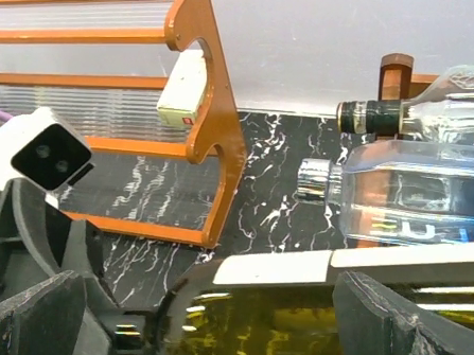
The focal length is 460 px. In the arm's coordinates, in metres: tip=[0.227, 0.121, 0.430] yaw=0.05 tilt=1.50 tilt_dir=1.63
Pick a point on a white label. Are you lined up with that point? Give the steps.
White label: pixel (275, 267)
Going straight down, the gripper lands at: (234, 328)
Offset right in the image ≈ 0.019 m
Offset up in the image ≈ 0.022 m
Image right, in the arm's axes = (cos(yaw), sin(yaw)) = (cos(0.05), sin(0.05)) = (0.999, 0.050)
Image up, in the arm's axes = (-sin(yaw), cos(yaw)) = (-0.050, 0.999)
Move = offset right × image right + offset up × image up = 0.019 × (0.999, 0.050) + 0.022 × (-0.050, 0.999) = (0.018, 0.023) m
Target = tip + move = (0.227, 0.121) + (0.018, 0.023) = (0.245, 0.144) m
Distance to move = √(0.018² + 0.023²) = 0.029 m
Lined up (within 0.02 m)? 0.029 ≥ 0.02, so no
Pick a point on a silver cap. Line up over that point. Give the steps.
Silver cap: pixel (313, 179)
Going straight down, the gripper lands at: (234, 328)
Offset right in the image ≈ 0.043 m
Offset up in the image ≈ 0.149 m
Image right, in the arm's axes = (cos(yaw), sin(yaw)) = (cos(0.05), sin(0.05)) = (0.999, 0.050)
Image up, in the arm's axes = (-sin(yaw), cos(yaw)) = (-0.050, 0.999)
Move = offset right × image right + offset up × image up = 0.043 × (0.999, 0.050) + 0.149 × (-0.050, 0.999) = (0.036, 0.151) m
Target = tip + move = (0.227, 0.121) + (0.036, 0.151) = (0.263, 0.272) m
Distance to move = √(0.036² + 0.151²) = 0.155 m
Already lined up (within 0.02 m)? 0.155 ≥ 0.02, so no
